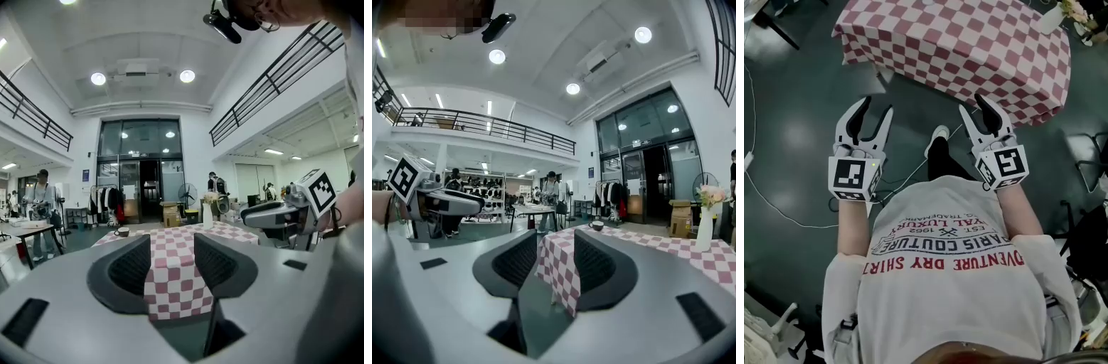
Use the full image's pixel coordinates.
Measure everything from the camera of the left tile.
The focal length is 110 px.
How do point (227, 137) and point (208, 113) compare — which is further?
point (208, 113)

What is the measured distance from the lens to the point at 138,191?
3.811 metres

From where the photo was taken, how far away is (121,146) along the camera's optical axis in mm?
3916

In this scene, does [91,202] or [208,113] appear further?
[208,113]

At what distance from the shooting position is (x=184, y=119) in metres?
4.431

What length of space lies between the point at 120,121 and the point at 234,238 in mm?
5526

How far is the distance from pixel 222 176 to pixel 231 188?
2.169 feet

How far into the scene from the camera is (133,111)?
150.87 inches

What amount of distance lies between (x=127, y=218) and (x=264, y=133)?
5.363 m

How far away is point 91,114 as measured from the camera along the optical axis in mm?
3323

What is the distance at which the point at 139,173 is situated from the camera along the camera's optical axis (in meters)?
3.886

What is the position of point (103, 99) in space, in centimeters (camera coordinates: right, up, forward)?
(-334.0, 366.5, 331.3)

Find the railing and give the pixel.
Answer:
(275, 78)

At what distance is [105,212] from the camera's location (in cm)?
358.5

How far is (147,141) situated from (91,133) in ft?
7.903

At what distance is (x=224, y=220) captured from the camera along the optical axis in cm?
377.7

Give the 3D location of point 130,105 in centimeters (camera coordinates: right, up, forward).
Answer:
(-204.9, 318.8, 353.3)

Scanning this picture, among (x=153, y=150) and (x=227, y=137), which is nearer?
(x=227, y=137)
